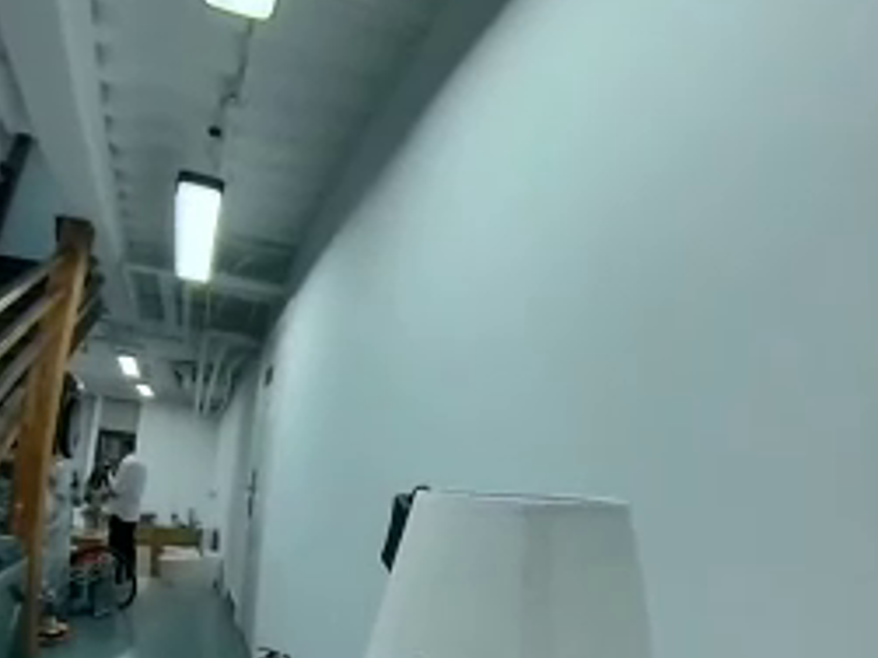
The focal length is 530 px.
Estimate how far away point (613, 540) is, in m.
0.29
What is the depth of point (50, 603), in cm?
260.9
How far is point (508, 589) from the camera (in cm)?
26.1
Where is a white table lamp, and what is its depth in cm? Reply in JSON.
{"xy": [505, 589], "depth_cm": 26.2}
